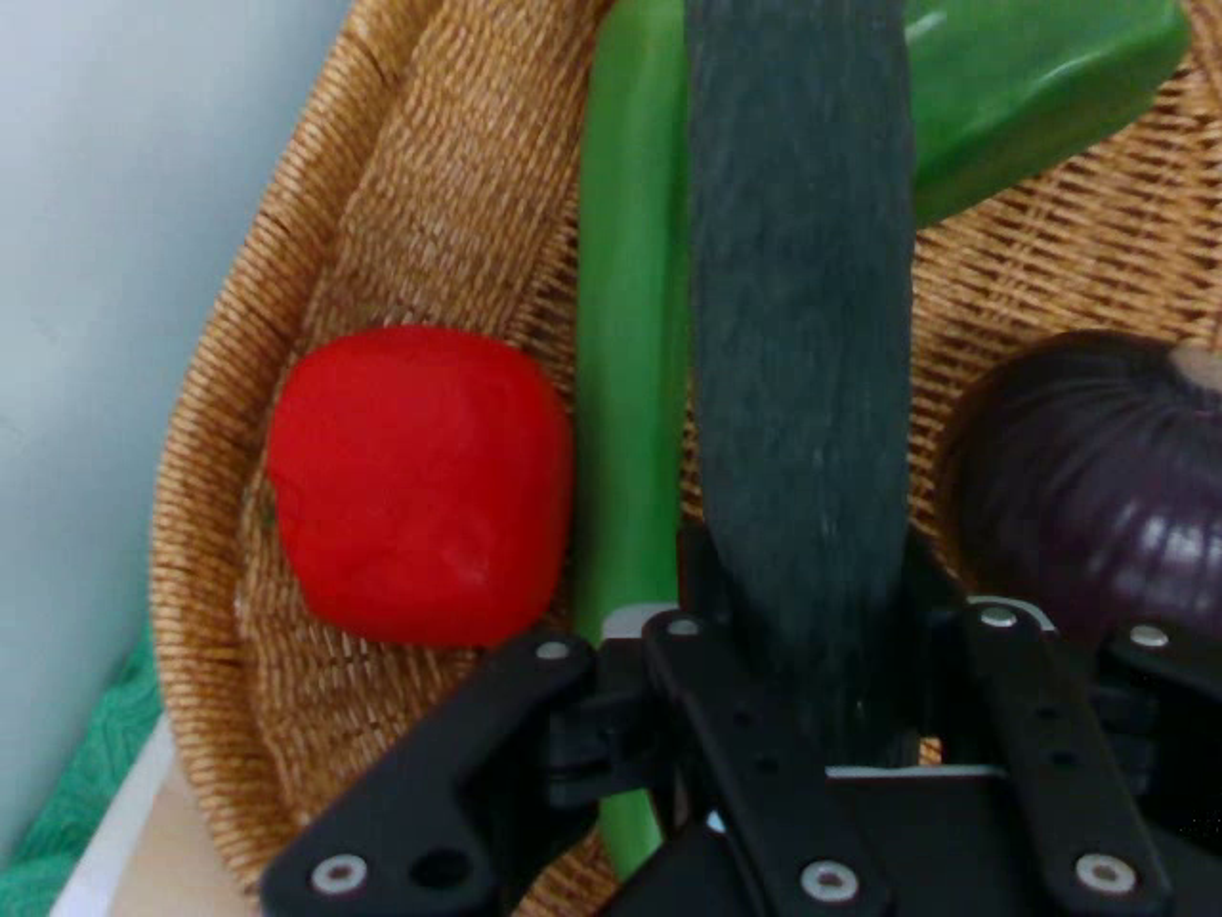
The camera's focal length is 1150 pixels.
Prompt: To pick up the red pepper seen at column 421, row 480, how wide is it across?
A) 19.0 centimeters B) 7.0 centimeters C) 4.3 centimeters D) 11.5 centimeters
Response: B

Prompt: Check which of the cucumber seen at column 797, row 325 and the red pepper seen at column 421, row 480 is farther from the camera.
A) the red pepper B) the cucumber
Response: A

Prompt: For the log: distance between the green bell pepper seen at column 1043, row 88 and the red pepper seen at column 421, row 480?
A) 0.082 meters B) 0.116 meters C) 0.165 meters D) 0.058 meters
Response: C

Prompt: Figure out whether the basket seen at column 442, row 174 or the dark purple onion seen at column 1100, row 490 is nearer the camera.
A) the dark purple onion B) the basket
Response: A

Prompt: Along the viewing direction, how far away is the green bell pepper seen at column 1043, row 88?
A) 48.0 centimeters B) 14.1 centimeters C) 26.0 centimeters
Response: C

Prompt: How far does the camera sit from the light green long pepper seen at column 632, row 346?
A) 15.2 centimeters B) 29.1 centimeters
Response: B

